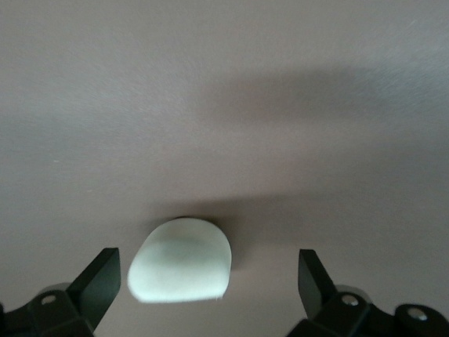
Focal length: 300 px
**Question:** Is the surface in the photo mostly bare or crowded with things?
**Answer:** The surface is mostly bare.

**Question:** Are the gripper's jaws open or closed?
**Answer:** They are open.

**Question:** How much lateral travel brings the tool tip in line with the spot at pixel x=180, y=262? Answer in a sentence.
**Answer:** In the left-right direction, the spot at pixel x=180, y=262 is displaced from the claw by 1.7 centimeters left.

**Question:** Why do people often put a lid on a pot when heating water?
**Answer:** A lid keeps the heat in, so the water boils sooner.

**Question:** Forward gap along the gripper's pointing direction between gripper tips and the spot at pixel x=180, y=262? Answer in a sentence.
**Answer:** Along where the gripper points, the separation between its tips and the spot at pixel x=180, y=262 is 0.8 centimeters.

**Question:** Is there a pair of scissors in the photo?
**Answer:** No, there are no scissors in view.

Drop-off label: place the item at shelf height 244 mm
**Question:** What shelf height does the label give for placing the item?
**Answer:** The label gives a shelf height of 244 mm.

